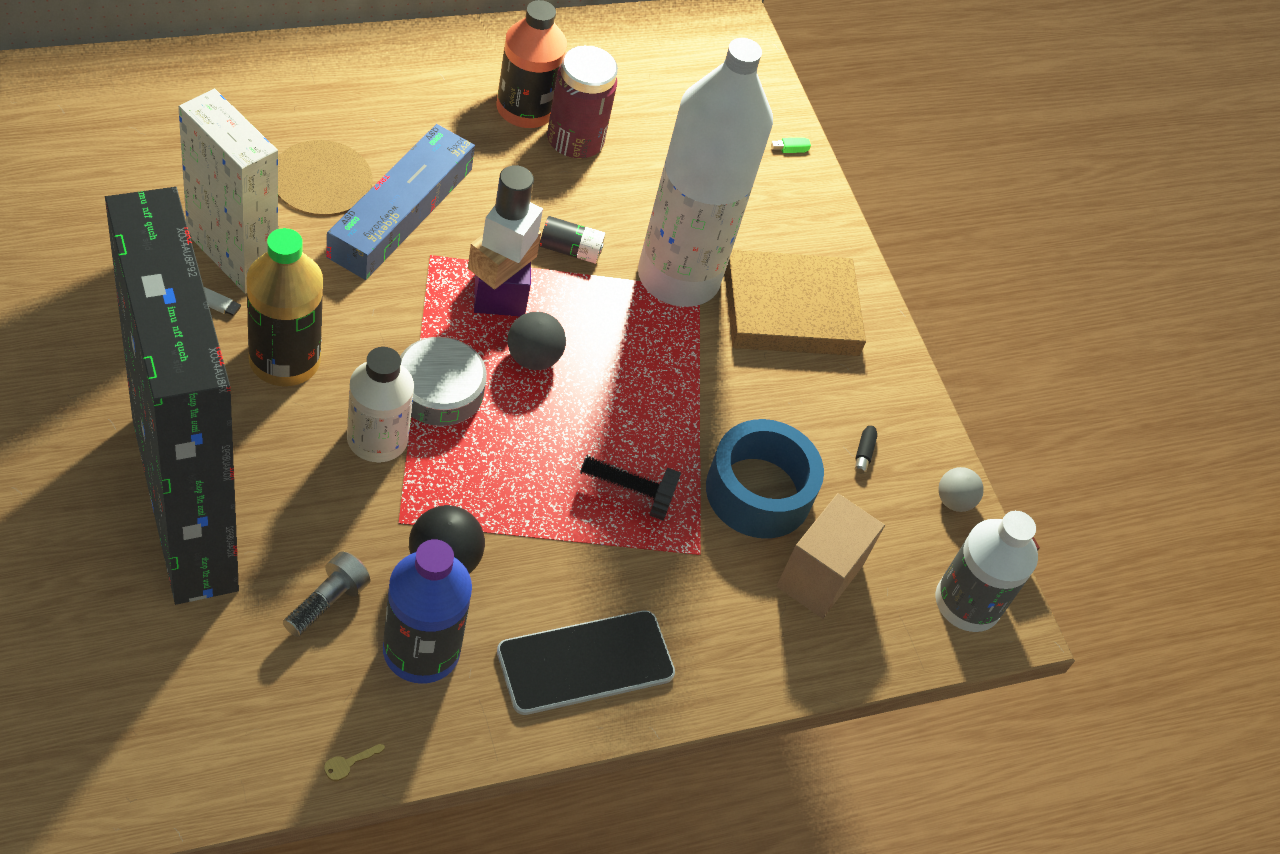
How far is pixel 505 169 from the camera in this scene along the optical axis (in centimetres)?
157.7

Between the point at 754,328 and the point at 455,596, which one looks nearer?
the point at 455,596

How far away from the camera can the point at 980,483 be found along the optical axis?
1.633 m

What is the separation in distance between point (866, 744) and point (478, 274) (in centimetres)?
113.1

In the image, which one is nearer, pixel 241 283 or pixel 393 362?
pixel 393 362

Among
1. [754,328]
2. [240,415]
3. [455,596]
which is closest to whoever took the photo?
[455,596]

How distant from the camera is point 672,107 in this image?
75.10 inches

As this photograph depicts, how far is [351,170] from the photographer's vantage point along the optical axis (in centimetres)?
176.8

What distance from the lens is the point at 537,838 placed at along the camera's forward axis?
2308 mm

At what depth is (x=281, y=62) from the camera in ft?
6.053

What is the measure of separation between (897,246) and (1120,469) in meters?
0.559

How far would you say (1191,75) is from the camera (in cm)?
346.3

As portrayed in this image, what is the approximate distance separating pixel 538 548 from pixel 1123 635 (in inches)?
55.40

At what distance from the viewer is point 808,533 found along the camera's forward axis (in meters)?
1.521

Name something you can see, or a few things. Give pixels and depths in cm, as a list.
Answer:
- box [176,391]: 122.1 cm

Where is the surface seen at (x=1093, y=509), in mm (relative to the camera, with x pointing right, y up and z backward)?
(740, -135, -2788)

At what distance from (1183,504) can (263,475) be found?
5.852 feet

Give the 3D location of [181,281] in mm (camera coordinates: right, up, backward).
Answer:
(-343, 109, -1278)
